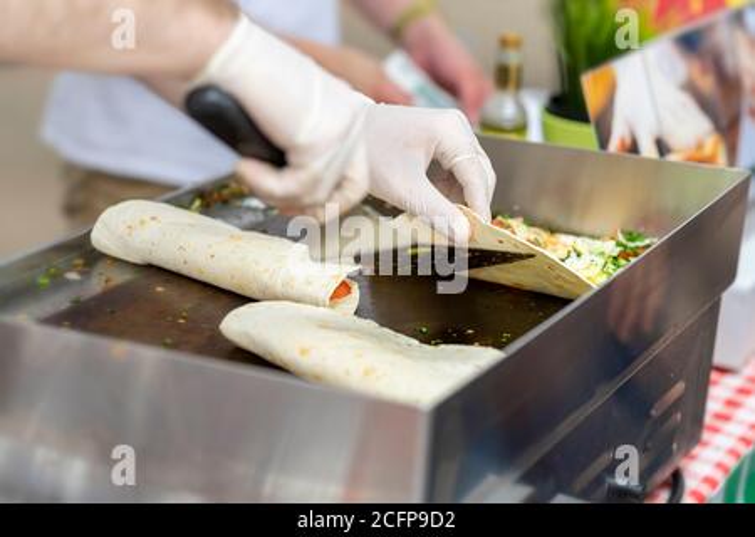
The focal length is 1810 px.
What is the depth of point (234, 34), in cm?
146.4
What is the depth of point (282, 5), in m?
2.399
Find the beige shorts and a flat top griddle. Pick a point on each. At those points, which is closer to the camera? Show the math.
Beige shorts: at (101, 193), depth: about 242.5 cm
Flat top griddle: at (380, 302), depth: about 164.1 cm
Depths: 164.1 < 242.5
Closer to the camera: flat top griddle
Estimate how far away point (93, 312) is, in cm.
155.9
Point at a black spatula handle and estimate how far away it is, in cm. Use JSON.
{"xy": [232, 125], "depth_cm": 144.9}
